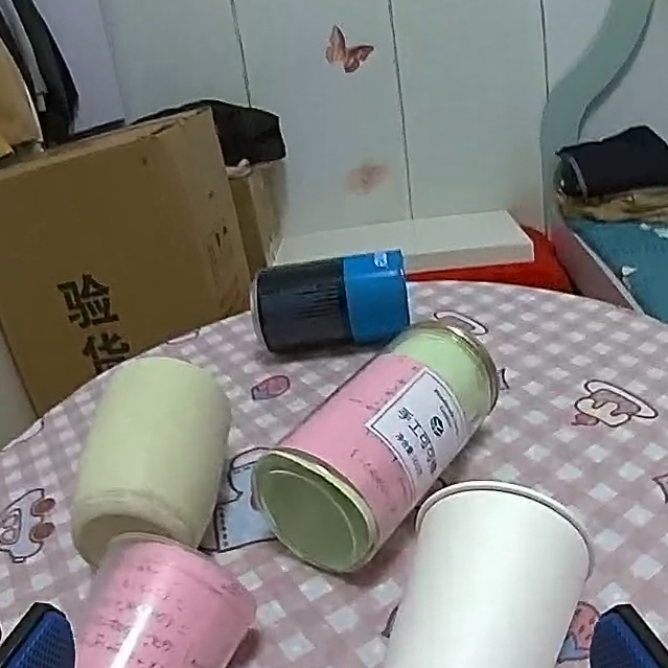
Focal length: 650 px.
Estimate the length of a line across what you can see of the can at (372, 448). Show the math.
Physical size ≈ 14.7 cm
Opposite edges: (280, 541), (479, 342)
Size in pixels = √((479 − 280)² + (541 − 342)²) = 281 px
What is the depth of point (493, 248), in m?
1.446
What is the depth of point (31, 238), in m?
1.044
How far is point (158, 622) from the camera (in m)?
0.222
